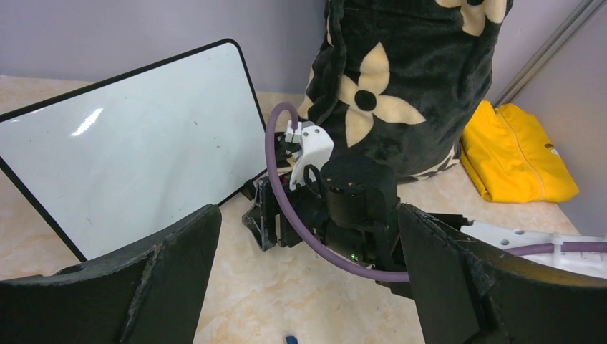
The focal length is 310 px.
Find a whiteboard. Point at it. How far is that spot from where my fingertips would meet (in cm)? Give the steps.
Where the fingertips would meet: at (308, 212), depth ~ 14.9 cm
Whiteboard: at (135, 150), depth ~ 35.9 cm
Forward = object depth - fingertip depth = 35.9 - 14.9 = 21.0 cm
Right of the fingertips ~ -20.2 cm
Down from the fingertips ~ -4.5 cm
Straight-line distance = sqrt(forward**2 + right**2 + down**2) = sqrt(21.0**2 + (-20.2)**2 + (-4.5)**2) = 29.5 cm
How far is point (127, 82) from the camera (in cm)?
34.1
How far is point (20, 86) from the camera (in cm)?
53.8
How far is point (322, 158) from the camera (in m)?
0.379
